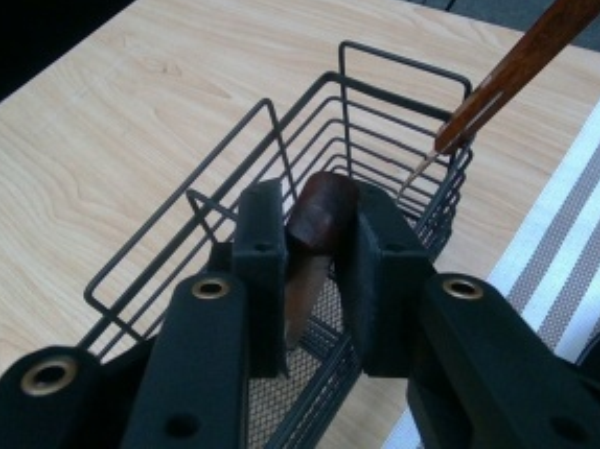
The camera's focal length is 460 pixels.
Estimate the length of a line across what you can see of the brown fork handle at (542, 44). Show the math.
True span ≈ 1.1 cm
Opposite edges: (529, 31), (553, 55)
Span in the image = √((553 − 529)² + (55 − 31)²) = 34 px
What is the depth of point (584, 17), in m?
0.136
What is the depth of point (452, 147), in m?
0.195
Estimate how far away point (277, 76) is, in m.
0.435
